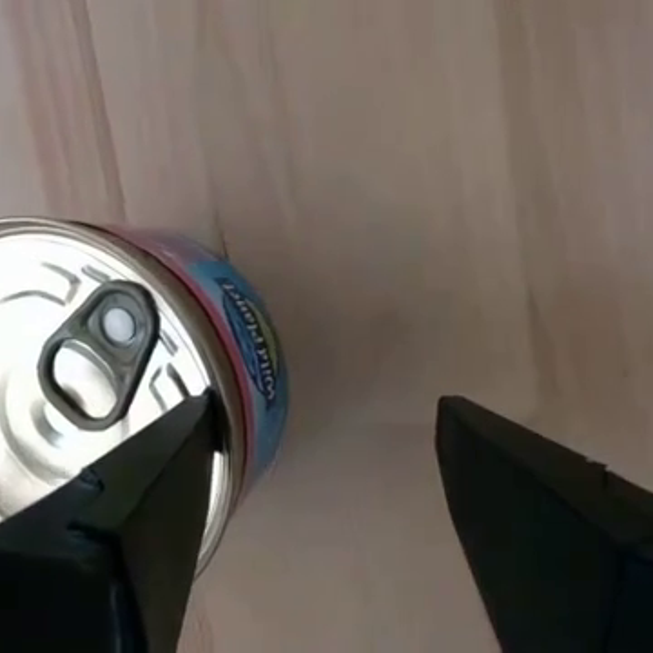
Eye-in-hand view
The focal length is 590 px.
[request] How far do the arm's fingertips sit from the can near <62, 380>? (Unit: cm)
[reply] 5.0 cm
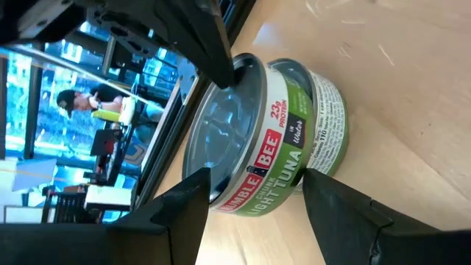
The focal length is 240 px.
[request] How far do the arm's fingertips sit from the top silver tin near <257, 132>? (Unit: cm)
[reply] 2.2 cm
